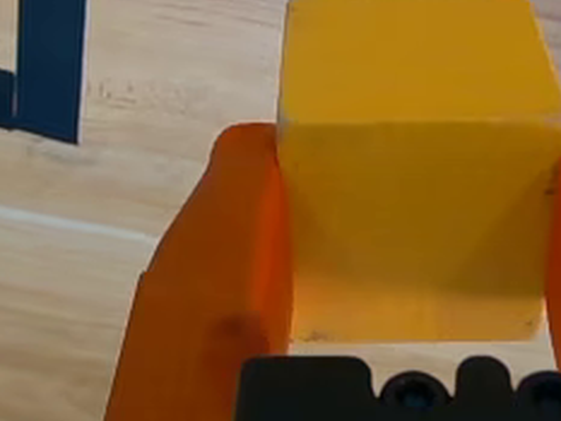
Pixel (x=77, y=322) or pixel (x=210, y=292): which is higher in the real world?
Pixel (x=210, y=292)
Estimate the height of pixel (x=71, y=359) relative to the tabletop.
Approximately 0.00 m
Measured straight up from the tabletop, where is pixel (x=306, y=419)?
Approximately 0.19 m
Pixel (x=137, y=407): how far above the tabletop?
Approximately 0.18 m
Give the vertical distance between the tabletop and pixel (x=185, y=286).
Approximately 0.16 m
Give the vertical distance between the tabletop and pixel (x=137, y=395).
Approximately 0.18 m
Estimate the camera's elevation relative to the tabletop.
Approximately 0.25 m
